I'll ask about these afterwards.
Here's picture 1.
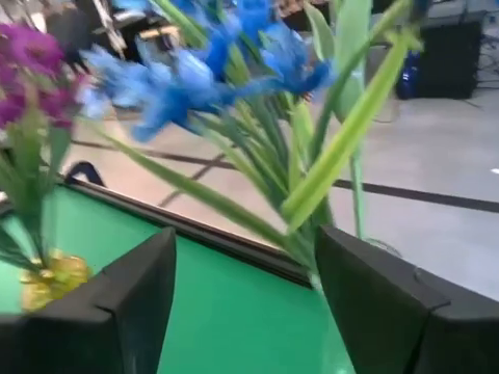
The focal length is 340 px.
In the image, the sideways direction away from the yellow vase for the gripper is right.
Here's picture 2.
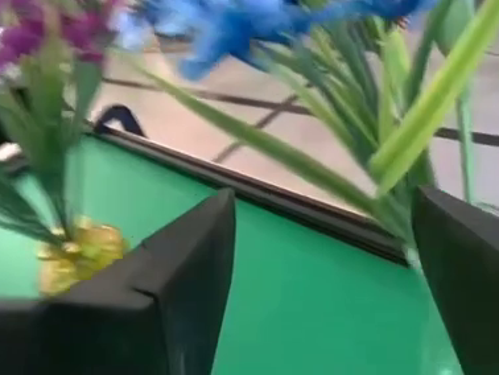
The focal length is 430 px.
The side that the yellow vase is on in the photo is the left.
